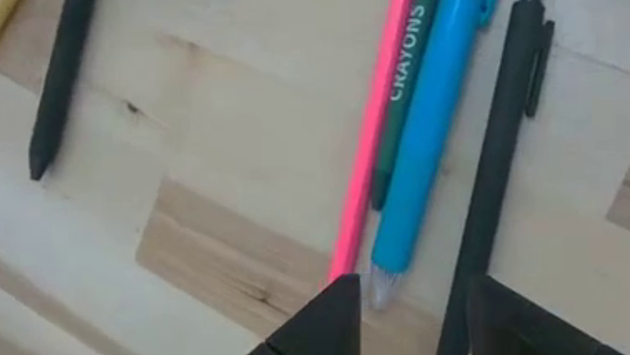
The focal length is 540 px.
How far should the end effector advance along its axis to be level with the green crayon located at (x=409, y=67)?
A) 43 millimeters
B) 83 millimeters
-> B) 83 millimeters
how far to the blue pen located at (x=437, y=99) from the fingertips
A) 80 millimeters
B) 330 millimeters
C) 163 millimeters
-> A) 80 millimeters
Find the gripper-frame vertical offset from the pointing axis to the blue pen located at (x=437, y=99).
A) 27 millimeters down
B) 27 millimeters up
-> B) 27 millimeters up
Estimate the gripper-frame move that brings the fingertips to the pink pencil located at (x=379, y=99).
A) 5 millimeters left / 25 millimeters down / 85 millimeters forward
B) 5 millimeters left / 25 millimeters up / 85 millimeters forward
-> B) 5 millimeters left / 25 millimeters up / 85 millimeters forward
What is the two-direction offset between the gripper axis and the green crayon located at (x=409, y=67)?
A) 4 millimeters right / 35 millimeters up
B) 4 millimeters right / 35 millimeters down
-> A) 4 millimeters right / 35 millimeters up
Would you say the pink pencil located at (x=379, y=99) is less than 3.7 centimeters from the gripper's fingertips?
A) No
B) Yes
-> A) No
